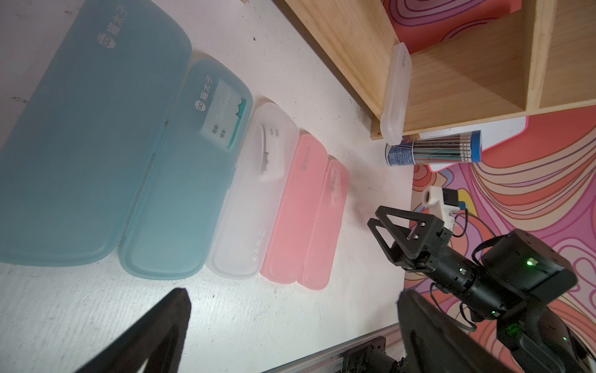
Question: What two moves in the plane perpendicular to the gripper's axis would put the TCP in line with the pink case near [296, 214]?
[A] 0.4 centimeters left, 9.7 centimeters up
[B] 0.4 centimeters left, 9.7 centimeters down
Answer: [B]

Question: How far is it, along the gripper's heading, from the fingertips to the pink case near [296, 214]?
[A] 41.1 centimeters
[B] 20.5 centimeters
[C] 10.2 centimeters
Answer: [B]

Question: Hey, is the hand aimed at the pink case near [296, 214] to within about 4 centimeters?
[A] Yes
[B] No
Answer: [B]

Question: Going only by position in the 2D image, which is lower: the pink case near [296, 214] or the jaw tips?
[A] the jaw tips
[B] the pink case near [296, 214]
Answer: [A]

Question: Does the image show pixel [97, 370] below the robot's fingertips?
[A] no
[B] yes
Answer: [B]

